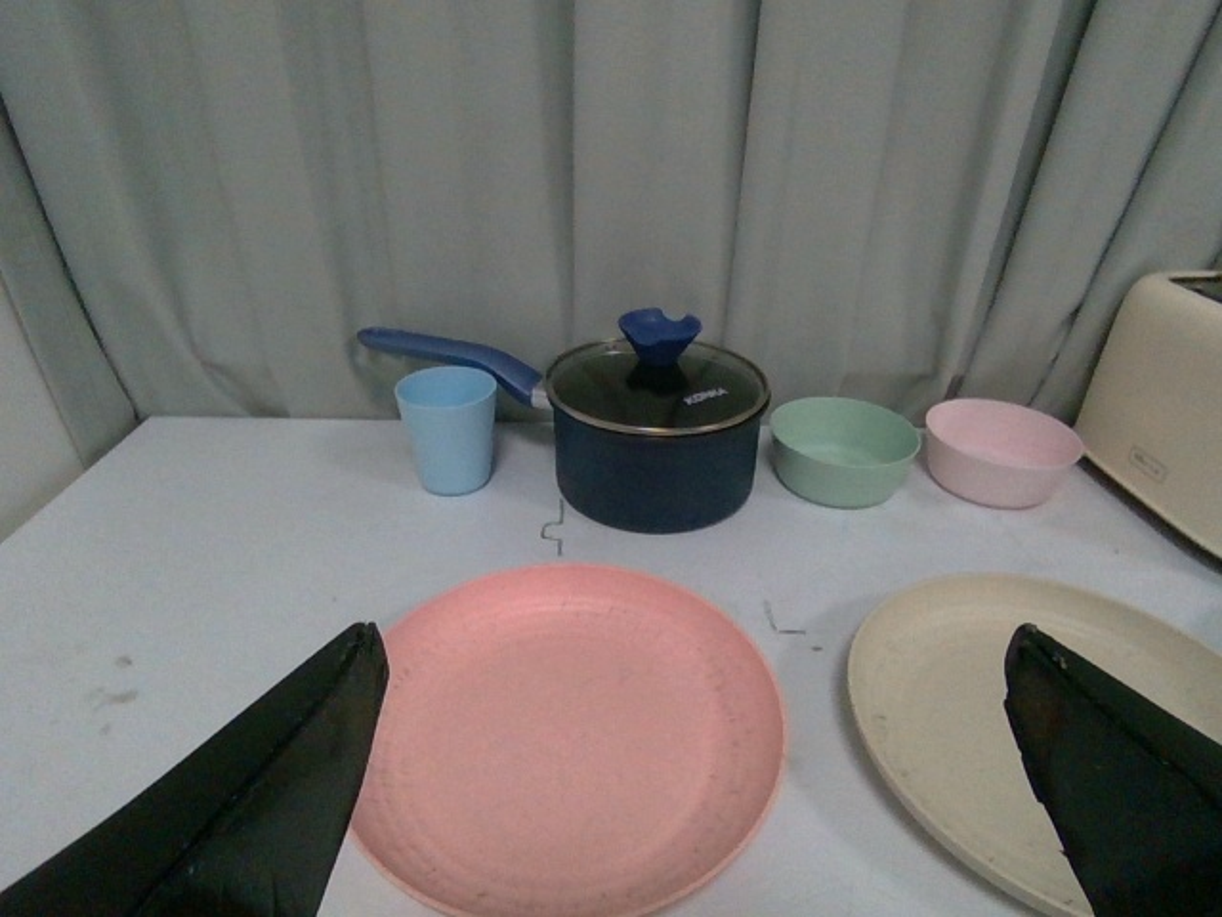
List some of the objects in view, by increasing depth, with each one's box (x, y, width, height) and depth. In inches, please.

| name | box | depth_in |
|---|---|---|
| pink plate | [351, 564, 434, 353] | 15.8 |
| light blue cup | [395, 367, 101, 130] | 22.0 |
| cream toaster | [1077, 271, 145, 287] | 22.8 |
| gray curtain | [0, 0, 1222, 420] | 23.1 |
| dark blue saucepan | [359, 309, 412, 224] | 24.0 |
| pink bowl | [926, 399, 157, 109] | 26.3 |
| green bowl | [771, 397, 149, 111] | 26.3 |

